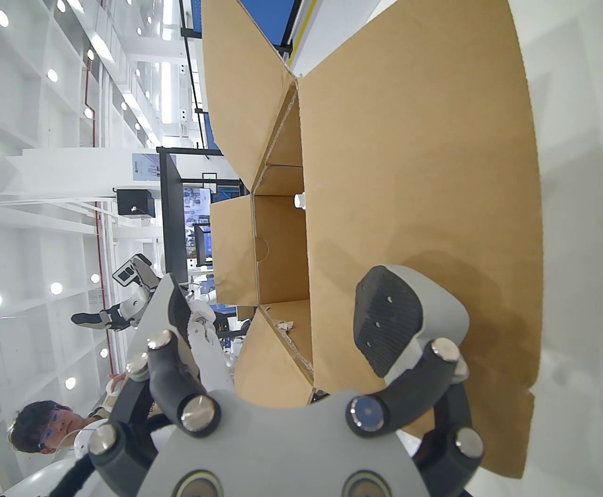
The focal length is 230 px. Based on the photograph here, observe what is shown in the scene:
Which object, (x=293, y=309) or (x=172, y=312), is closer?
(x=172, y=312)

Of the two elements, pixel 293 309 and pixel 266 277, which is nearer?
pixel 293 309

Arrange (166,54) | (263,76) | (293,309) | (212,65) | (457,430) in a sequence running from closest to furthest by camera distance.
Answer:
1. (457,430)
2. (263,76)
3. (212,65)
4. (293,309)
5. (166,54)

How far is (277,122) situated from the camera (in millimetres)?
221

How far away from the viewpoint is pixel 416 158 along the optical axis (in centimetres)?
10.7

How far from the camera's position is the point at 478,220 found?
91 millimetres

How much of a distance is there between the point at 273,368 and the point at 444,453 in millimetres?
216

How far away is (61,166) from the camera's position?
302.5 centimetres

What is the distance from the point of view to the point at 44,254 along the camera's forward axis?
3.454 m

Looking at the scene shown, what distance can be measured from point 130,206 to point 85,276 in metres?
2.116

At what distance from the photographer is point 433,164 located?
10.2 centimetres

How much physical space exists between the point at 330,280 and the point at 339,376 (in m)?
0.063

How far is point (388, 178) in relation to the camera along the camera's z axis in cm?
11.9

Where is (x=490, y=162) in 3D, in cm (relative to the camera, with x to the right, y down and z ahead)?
(8.1, -3.7, 8.5)

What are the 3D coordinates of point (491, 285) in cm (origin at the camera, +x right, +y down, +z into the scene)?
(8.3, 1.3, 8.9)

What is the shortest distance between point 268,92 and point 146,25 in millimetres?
6432

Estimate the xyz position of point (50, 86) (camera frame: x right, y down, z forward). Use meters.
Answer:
(-3.650, -2.586, 3.065)

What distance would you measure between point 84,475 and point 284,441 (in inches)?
2.49

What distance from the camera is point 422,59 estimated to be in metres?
0.097

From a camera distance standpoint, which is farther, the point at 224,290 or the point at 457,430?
the point at 224,290

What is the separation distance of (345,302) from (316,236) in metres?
0.050

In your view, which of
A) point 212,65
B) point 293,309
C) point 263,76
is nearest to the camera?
point 263,76

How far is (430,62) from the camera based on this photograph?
0.312 ft
